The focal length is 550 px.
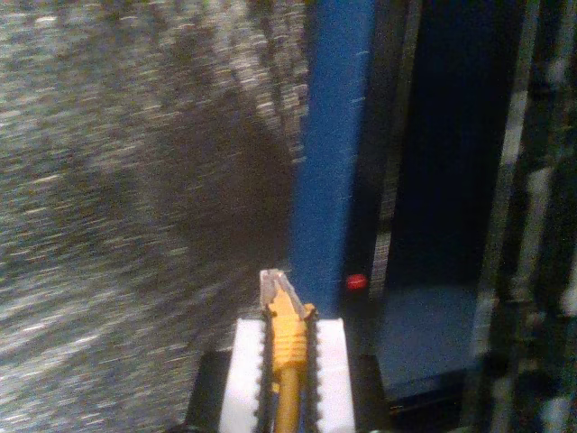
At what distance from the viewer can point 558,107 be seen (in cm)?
27.6

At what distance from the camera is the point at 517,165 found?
0.962ft

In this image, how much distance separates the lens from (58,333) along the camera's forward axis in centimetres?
26.9

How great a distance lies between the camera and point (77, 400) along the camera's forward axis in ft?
0.916

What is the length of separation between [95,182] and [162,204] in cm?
3.6

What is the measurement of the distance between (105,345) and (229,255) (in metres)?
0.080

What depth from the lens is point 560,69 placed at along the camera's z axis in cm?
27.6

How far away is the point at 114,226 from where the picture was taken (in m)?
0.277

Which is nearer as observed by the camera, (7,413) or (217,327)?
(7,413)

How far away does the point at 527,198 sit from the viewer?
0.287 m

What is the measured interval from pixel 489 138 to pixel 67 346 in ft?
0.858

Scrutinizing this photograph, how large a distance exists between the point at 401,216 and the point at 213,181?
114 mm

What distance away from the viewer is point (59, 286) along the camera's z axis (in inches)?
10.45

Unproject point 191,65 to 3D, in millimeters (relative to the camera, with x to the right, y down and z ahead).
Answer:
(-54, -77, 286)

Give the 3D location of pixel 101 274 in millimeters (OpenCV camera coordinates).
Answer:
(-97, 30, 276)

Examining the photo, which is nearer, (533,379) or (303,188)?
(533,379)

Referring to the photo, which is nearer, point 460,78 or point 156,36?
point 156,36

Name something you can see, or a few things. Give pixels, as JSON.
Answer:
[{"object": "switch", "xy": [356, 281]}, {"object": "cable", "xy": [288, 361]}]
